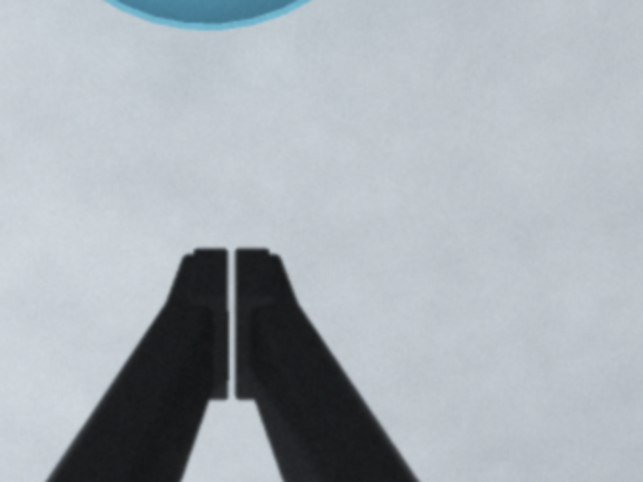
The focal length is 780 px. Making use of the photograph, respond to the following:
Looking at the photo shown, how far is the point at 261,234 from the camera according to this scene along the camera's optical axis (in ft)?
1.401

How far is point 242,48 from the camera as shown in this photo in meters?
0.381

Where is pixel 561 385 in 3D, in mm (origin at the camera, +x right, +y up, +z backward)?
(136, -82, -486)

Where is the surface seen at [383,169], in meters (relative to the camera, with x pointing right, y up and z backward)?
(0.032, 0.038, -0.417)

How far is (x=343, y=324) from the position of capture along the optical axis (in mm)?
456

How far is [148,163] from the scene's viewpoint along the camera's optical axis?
40.3 cm

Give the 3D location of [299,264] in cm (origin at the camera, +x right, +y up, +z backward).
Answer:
(-1.3, -1.3, -43.7)

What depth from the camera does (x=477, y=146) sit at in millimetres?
416

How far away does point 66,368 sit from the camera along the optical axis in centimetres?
45.4

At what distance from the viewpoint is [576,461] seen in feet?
1.677

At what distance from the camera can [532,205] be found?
434mm

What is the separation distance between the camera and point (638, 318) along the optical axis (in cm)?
47.0
